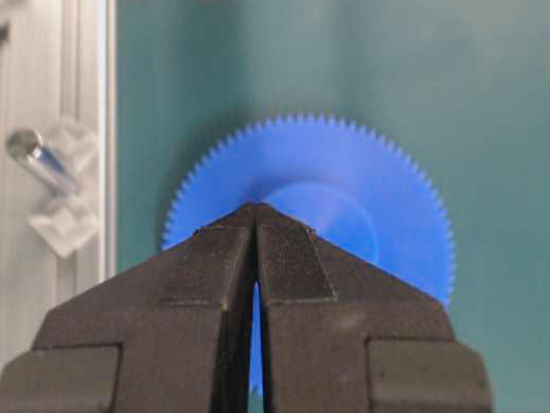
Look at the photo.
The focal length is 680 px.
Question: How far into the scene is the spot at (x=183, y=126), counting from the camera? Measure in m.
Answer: 0.310

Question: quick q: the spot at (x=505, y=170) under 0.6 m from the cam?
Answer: yep

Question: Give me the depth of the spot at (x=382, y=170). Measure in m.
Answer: 0.294

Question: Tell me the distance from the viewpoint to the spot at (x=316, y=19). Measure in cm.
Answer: 32.7

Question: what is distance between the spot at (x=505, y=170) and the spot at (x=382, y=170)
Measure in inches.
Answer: 2.4

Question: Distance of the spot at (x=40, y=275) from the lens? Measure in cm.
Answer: 26.6

